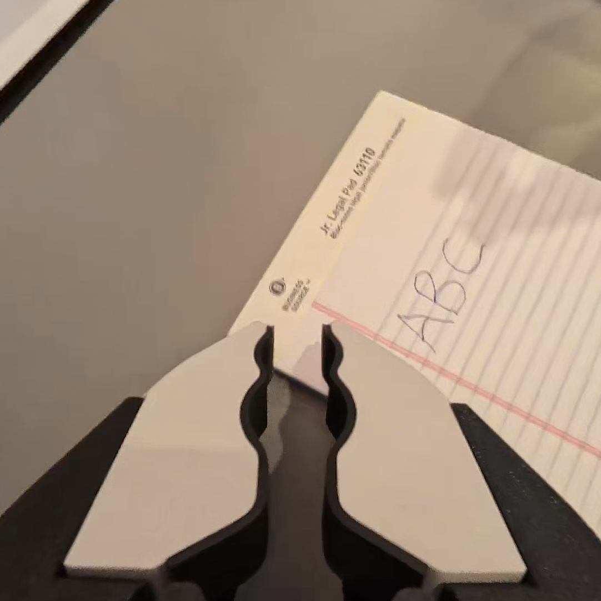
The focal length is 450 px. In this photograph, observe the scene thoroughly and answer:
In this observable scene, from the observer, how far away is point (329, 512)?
2.72 inches

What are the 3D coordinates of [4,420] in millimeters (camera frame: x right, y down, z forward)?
(-105, 44, 156)

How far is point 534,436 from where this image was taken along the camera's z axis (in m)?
0.148

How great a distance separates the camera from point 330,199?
18.7 centimetres

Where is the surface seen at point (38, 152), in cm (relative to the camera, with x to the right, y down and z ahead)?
(-11.1, -6.1, 20.0)

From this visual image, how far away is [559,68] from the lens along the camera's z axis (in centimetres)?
20.9

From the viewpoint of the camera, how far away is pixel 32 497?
6.9 cm

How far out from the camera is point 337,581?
0.435 ft

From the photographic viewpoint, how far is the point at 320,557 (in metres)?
0.135

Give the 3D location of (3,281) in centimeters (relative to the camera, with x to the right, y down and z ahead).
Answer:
(-11.6, -0.6, 17.7)

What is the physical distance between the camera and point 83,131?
0.668ft

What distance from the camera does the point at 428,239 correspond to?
17.8cm
